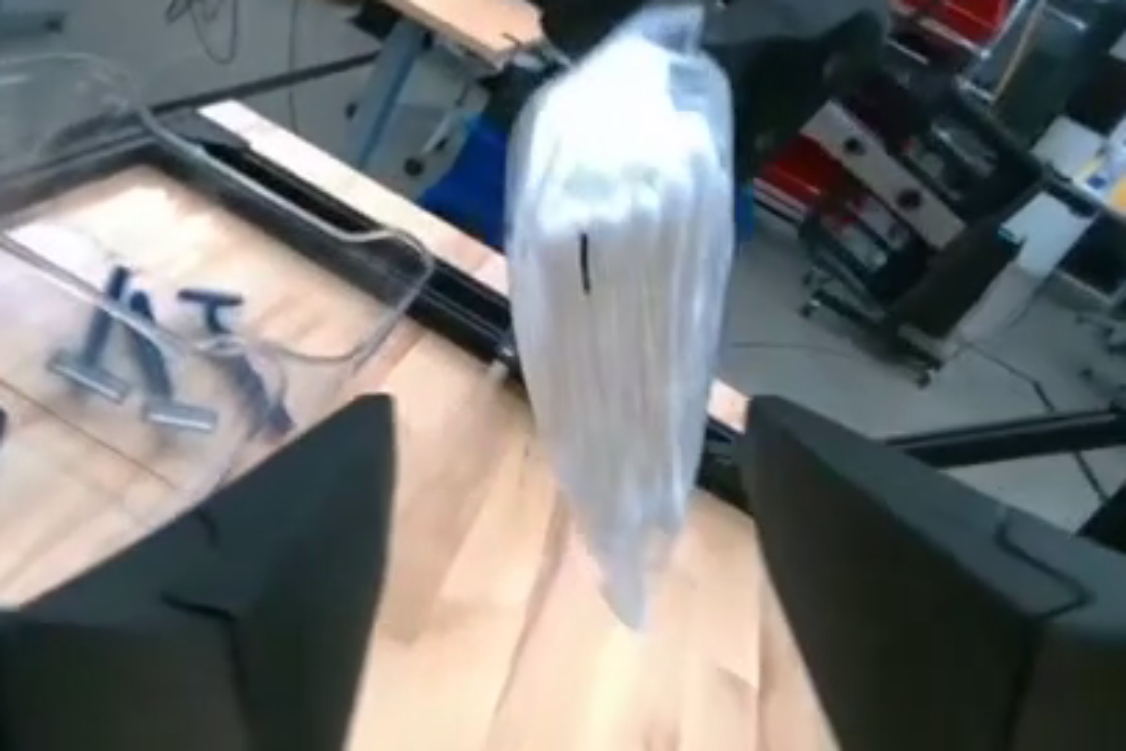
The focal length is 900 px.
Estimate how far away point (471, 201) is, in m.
2.610
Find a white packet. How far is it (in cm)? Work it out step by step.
Pixel: (618, 184)
Edge pixels: (512, 317), (721, 317)
Size in pixels = 721 - 512 = 209 px
Real size ≈ 3.3 cm
Distance from the camera = focal length × real size / size in pixels = 900 × 3.3 / 209 = 14.2 cm
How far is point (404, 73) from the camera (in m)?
2.314
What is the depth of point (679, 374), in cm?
14.1
